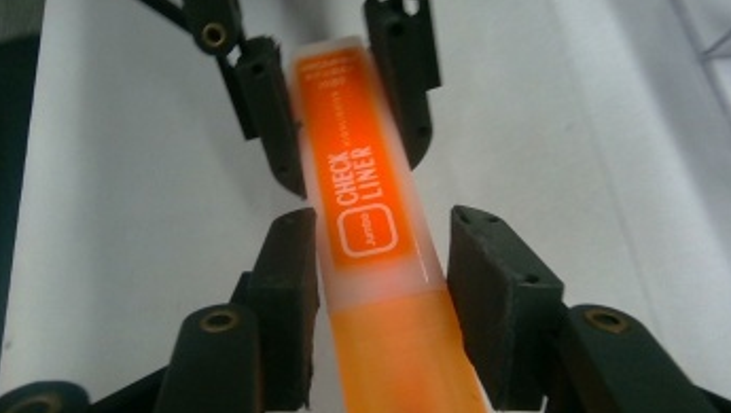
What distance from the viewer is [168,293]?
139 millimetres

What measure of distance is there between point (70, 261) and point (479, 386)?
0.13 metres

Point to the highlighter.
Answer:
[371, 221]

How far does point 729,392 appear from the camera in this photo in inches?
5.58

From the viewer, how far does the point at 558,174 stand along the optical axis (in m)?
0.16

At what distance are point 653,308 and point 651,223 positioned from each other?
29mm

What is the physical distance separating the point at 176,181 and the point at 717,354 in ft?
0.59

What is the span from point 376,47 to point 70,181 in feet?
0.36

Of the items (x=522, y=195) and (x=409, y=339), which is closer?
(x=409, y=339)

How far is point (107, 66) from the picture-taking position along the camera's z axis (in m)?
0.17

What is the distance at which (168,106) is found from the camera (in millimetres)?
161

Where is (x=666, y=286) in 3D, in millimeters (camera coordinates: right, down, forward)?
(97, 26, 152)

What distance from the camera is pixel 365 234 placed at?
0.273 ft

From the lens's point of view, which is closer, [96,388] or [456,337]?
[456,337]

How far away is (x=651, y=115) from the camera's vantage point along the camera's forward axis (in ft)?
0.58

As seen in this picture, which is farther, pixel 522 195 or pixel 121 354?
pixel 522 195

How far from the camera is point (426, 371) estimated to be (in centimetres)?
7.4

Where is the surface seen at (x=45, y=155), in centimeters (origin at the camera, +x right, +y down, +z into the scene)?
(-10.9, -1.7, 15.1)
